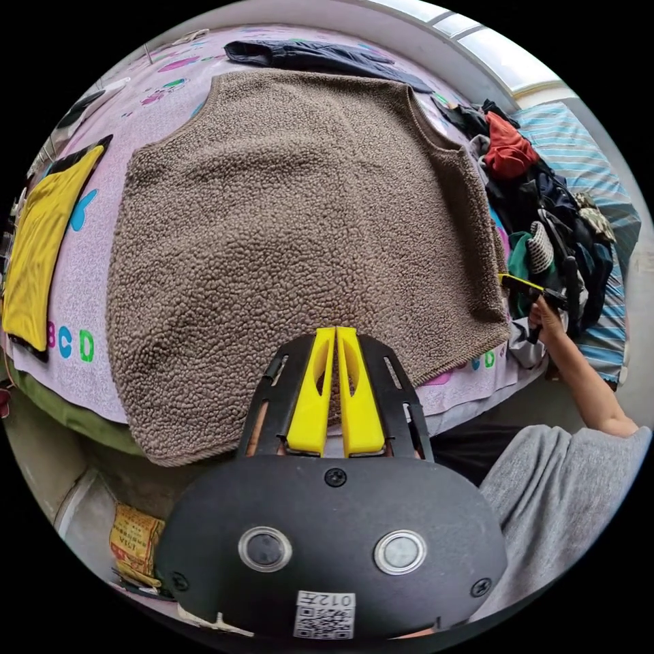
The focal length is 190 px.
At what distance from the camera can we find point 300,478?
46 millimetres

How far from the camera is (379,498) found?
0.04 m

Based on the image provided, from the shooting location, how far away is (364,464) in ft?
0.16

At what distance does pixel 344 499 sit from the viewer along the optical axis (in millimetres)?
41

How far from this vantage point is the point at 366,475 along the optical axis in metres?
0.05
